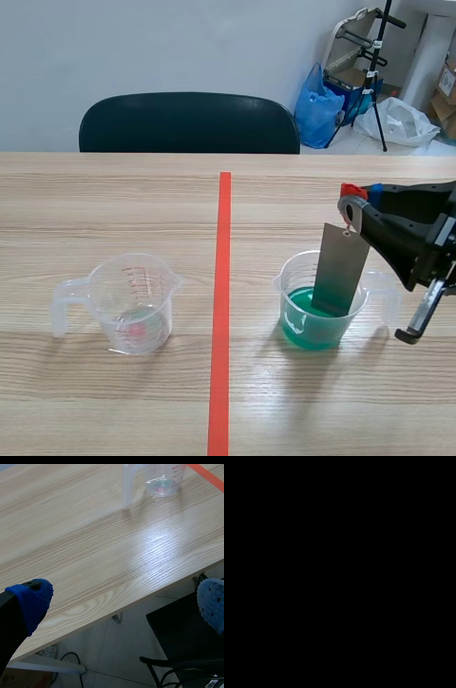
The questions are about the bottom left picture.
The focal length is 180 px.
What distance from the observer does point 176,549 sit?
0.32 m

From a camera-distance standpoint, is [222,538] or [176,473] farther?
[176,473]

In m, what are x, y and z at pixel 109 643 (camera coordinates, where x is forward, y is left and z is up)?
(0.970, 0.011, -0.360)

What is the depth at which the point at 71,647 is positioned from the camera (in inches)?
39.49

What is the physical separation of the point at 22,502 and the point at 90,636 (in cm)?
75.8

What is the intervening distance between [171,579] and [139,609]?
754 mm

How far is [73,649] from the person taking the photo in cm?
99.5

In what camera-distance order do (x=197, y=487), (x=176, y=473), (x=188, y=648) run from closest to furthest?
(x=176, y=473)
(x=197, y=487)
(x=188, y=648)

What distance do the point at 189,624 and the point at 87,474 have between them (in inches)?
18.77

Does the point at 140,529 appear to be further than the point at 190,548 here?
Yes

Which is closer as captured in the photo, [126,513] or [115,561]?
[115,561]

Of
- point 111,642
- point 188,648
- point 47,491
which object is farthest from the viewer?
point 111,642

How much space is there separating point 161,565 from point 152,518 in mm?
109

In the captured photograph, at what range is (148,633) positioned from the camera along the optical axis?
95.4cm

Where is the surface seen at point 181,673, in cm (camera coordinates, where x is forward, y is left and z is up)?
(42.0, -16.1, -22.7)

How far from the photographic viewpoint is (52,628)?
0.29 meters

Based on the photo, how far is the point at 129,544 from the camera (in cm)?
34.6

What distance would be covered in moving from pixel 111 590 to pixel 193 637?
29.0cm

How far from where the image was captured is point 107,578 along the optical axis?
1.046 feet

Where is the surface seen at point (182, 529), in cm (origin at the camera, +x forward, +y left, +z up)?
(33.9, -13.0, 8.6)

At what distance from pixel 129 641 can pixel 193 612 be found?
0.54 m

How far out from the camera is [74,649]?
0.99 m

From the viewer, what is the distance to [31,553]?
0.38 metres
